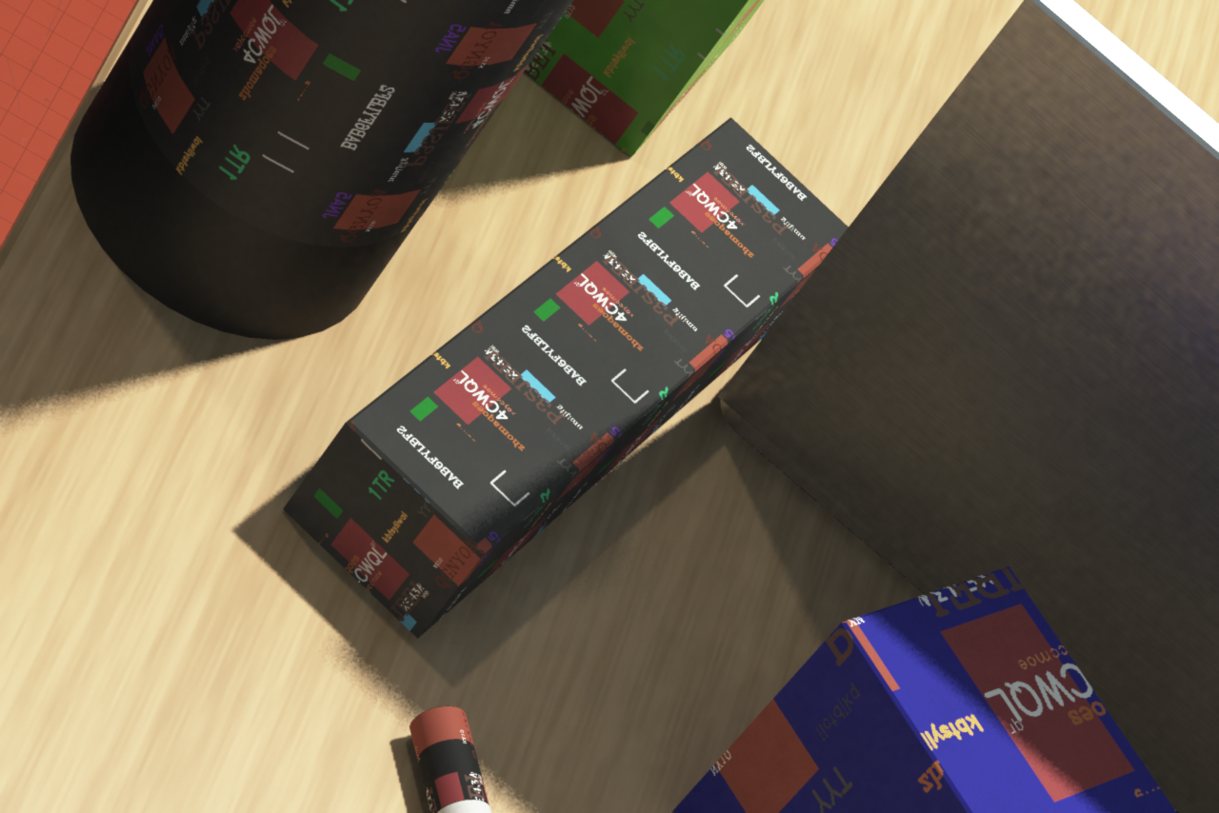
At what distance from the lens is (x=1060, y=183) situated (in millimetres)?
1087

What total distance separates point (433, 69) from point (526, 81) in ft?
0.61

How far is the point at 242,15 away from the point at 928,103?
317 millimetres

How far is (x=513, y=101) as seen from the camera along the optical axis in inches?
50.53

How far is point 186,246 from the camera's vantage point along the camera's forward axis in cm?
115.9

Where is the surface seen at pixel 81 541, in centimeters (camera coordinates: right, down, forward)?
(-12.9, 3.3, 111.4)

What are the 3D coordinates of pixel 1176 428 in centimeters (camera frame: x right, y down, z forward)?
(14.0, 0.6, 112.4)

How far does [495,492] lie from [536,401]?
0.117 feet

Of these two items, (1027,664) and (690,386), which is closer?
(1027,664)

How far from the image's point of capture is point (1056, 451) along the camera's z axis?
116.1 centimetres

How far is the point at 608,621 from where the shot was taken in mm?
1181

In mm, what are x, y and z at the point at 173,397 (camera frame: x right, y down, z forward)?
(-110, -2, 1156)

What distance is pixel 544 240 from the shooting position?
125.5 cm

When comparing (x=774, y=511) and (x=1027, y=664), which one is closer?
(x=1027, y=664)

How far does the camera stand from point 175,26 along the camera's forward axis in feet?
3.73

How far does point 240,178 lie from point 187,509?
0.274 ft

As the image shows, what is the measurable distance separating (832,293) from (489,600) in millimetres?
118

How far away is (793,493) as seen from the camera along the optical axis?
1.24 meters

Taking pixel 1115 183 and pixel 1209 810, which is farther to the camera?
pixel 1209 810

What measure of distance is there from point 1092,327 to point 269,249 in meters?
0.21

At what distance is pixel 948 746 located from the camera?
107.8cm
